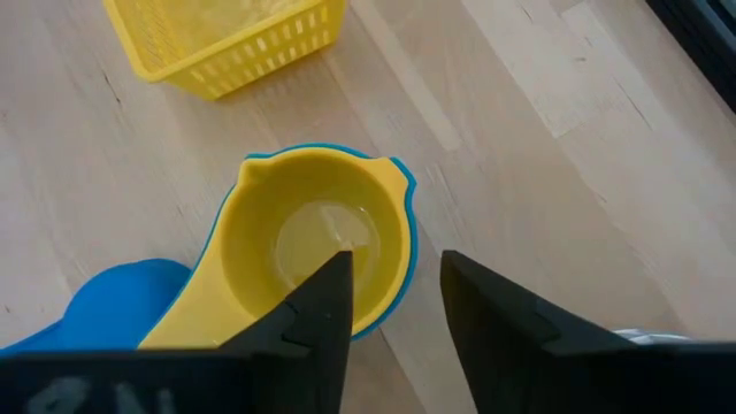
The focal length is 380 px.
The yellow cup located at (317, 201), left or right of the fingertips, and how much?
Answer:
left: 3.6 centimeters
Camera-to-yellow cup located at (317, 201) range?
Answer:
19.7 centimeters
